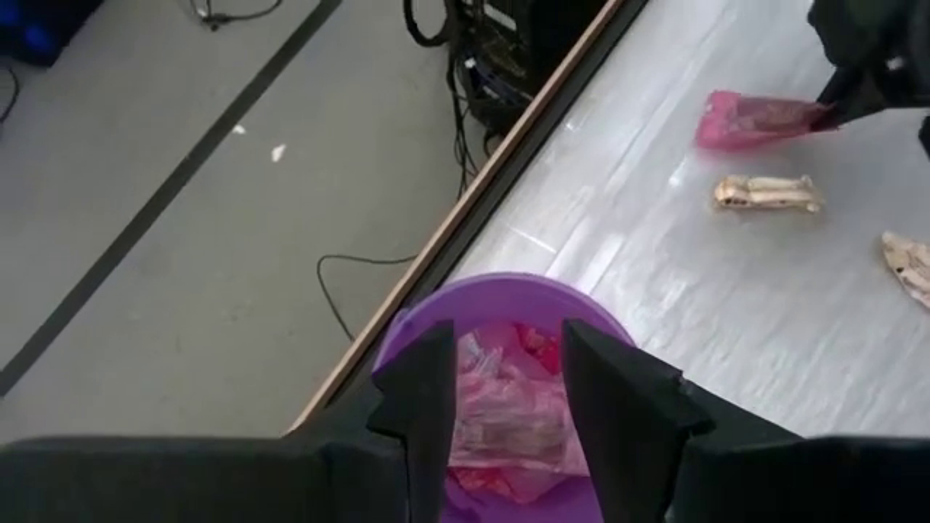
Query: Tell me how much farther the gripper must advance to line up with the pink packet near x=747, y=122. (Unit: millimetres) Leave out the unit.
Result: 287
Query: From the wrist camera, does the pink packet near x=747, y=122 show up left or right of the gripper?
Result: right
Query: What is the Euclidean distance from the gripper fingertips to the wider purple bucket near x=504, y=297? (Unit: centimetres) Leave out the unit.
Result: 16.4
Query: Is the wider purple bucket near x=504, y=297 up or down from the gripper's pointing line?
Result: down
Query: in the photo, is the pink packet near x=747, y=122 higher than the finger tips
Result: yes
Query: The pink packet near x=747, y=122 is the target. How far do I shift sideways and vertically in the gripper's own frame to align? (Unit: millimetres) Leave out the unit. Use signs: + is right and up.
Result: [207, 36]
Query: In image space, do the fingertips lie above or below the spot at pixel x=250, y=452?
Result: above
